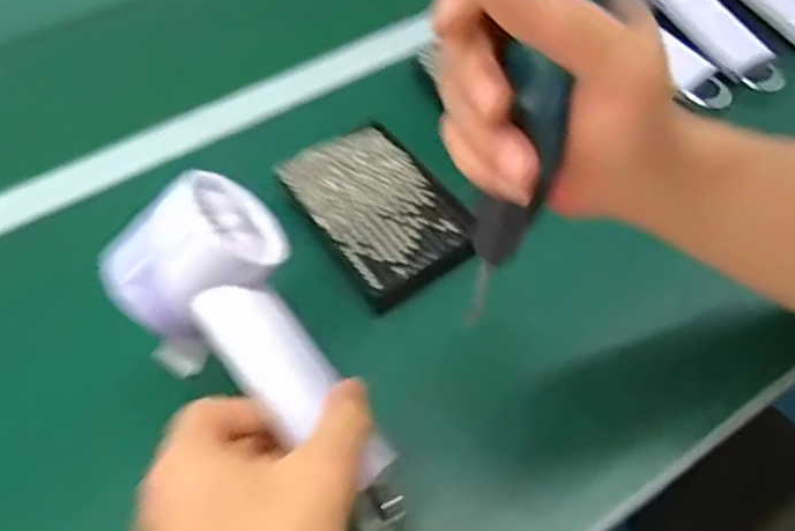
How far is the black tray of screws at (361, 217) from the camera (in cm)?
50.3
